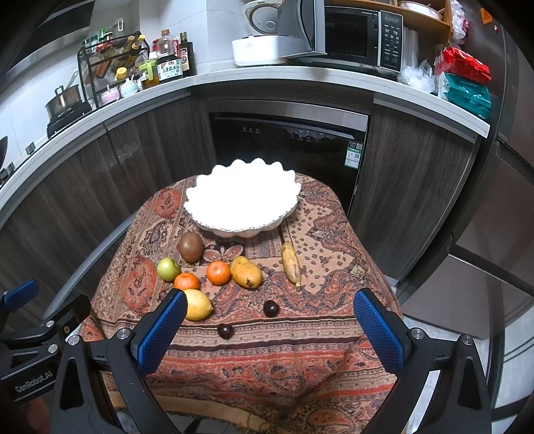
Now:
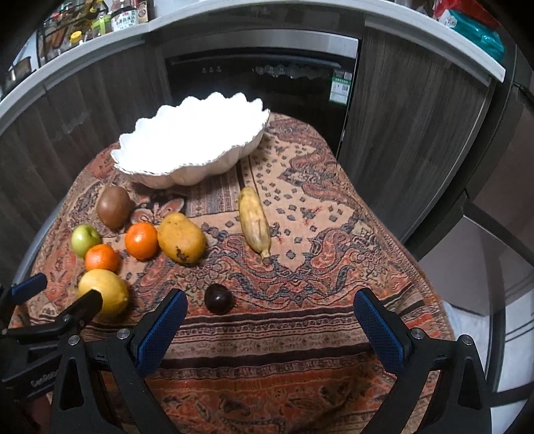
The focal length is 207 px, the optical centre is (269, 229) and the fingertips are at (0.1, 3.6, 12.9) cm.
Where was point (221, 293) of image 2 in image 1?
[274, 305]
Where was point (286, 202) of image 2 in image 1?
[310, 252]
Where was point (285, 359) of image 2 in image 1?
[307, 342]
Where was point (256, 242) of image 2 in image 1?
[293, 277]
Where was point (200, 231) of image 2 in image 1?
[259, 269]
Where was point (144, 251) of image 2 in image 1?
[222, 280]
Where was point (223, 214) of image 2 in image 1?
[271, 258]
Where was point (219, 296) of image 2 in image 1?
[273, 307]
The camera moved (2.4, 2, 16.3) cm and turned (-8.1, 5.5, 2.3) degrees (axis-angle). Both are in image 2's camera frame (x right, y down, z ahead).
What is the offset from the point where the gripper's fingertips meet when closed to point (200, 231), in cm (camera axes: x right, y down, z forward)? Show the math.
Match in image 1: (259, 269)
Lens distortion: too large to triangulate
Depth by eye ~ 21.5 cm
Right of the camera ~ -7.5 cm
Down from the camera ~ 0.2 cm
Offset = (right, down, depth) - fingertips = (-7.5, 0.2, 21.5) - (0.1, 3.6, 12.9) = (-7.6, -3.4, 8.6) cm
Is that point where the fingertips would close? no
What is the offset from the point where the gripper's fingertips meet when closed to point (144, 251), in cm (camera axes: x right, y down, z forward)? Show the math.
Match in image 1: (222, 280)
Lens distortion: too large to triangulate
Depth by eye ~ 20.4 cm
Right of the camera ~ -14.3 cm
Down from the camera ~ 2.6 cm
Offset = (right, down, depth) - fingertips = (-14.3, 2.6, 20.4) - (0.1, 3.6, 12.9) = (-14.4, -1.0, 7.5) cm
Is that point where the fingertips would close? no
